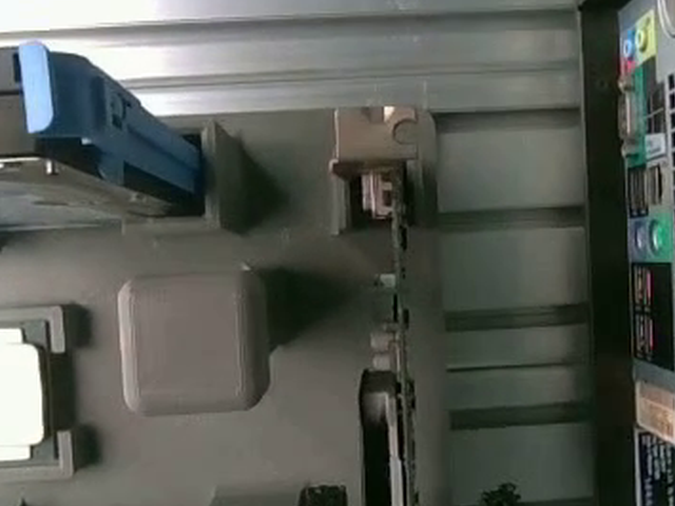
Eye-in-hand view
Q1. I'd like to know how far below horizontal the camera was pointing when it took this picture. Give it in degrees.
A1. 87

